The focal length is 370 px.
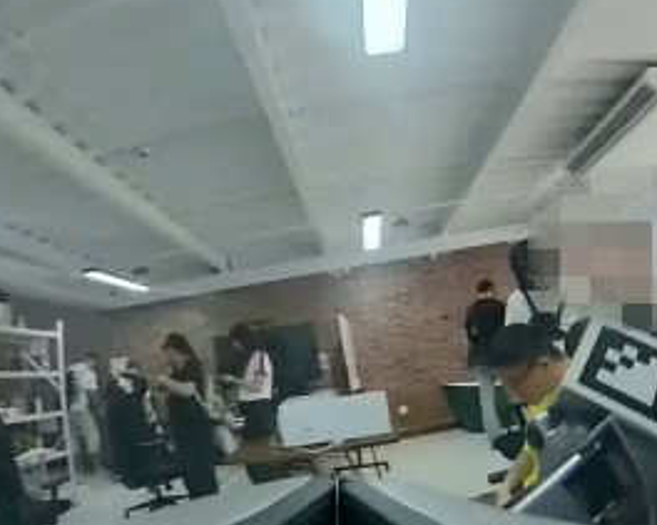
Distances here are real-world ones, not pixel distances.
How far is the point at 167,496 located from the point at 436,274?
4467 mm

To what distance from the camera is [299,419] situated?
2.13 m

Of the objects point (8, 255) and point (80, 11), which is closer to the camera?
point (80, 11)

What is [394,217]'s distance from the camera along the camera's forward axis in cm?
494.4

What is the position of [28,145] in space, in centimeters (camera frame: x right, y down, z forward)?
(-198.9, -79.4, 212.2)

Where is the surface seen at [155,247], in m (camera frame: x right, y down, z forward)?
(-2.239, -0.207, 4.695)

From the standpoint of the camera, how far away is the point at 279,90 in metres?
2.29

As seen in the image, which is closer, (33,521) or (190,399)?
(33,521)

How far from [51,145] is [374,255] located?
428.5 centimetres

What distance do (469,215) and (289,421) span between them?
411.1cm

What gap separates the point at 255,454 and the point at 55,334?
10.666ft

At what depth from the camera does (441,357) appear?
16.937ft

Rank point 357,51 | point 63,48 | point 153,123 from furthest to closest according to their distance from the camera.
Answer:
1. point 153,123
2. point 357,51
3. point 63,48

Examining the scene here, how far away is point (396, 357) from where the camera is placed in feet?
17.13

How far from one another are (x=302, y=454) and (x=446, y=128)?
9.237 ft

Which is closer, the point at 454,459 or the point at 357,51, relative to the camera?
the point at 357,51

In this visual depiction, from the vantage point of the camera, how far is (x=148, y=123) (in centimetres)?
251.5

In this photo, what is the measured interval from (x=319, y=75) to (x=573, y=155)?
113.09 inches

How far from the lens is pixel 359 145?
10.699 ft

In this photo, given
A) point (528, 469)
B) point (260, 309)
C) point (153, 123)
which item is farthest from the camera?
point (260, 309)

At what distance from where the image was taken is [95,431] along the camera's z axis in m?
4.15

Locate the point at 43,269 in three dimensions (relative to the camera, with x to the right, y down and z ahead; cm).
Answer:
(-362.0, 5.5, 421.4)

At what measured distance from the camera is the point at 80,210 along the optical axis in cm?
345.3
